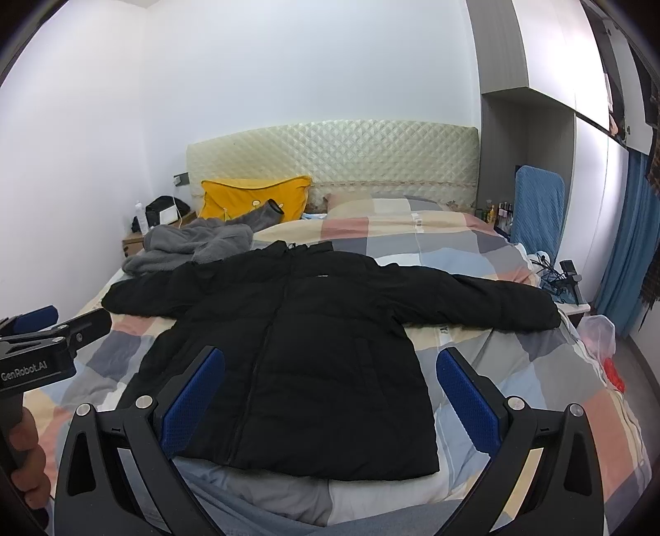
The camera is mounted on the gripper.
quick q: the point at <352, 132> under 50 cm from the cam?
No.
The point at <329, 449> nearer to the lens than the blue chair at pixel <536, 206>?
Yes.
Estimate the distance from the camera to the point at <367, 217>. Give it in cm.
104.5
Which sits further from the lens, the point at <185, 215> or the point at <361, 200>?
point at <185, 215>
Where along the depth axis is the point at <344, 172>, counting from the camera? Give it in cm.
129.3
How far off is the point at <252, 335> from whoever took this picture? Give it in cm.
47.8
What is the true 3D distance from the blue chair at pixel <536, 206> to the point at <352, 132>? Give it in cm.
100.9
Could you tell me how far apart the point at <185, 215> and the point at <252, 335> really are? Give it in cm.
141.8
